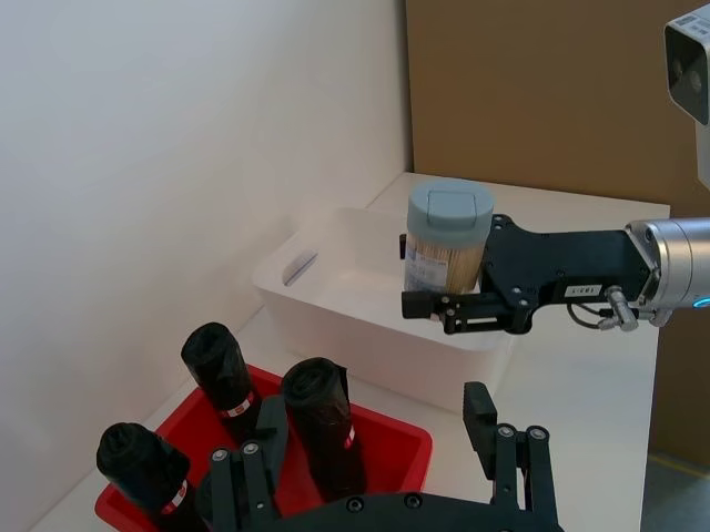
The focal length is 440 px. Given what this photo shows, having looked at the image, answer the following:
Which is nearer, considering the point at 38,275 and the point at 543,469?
the point at 543,469

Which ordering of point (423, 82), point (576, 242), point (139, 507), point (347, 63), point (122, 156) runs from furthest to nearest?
point (423, 82) > point (347, 63) > point (122, 156) > point (139, 507) > point (576, 242)

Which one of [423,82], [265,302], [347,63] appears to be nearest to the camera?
[265,302]

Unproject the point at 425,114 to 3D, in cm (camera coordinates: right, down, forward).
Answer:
(14.3, -30.4, 91.1)

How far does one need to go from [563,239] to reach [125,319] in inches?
16.84

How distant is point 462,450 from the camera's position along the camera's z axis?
1.436 feet

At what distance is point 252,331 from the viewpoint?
61.8cm

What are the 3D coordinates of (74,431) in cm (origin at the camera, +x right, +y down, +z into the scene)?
(-28.5, 17.3, 43.6)

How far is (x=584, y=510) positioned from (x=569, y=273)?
0.252 meters

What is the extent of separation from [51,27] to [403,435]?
45.1 cm

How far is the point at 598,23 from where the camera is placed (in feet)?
2.248

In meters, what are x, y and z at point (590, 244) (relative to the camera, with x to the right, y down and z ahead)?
(0.153, -0.010, 0.285)

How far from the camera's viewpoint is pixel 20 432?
391 mm

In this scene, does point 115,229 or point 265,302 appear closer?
point 115,229

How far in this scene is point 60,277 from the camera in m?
0.397

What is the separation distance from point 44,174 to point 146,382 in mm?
254

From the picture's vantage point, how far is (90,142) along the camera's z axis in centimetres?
39.7

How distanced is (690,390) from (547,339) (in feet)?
2.035

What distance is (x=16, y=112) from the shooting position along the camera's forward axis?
344mm

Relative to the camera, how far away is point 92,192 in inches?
16.03

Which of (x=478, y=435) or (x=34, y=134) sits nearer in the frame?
(x=478, y=435)

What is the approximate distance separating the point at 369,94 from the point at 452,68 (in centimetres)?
17.2

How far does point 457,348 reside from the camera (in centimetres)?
39.1
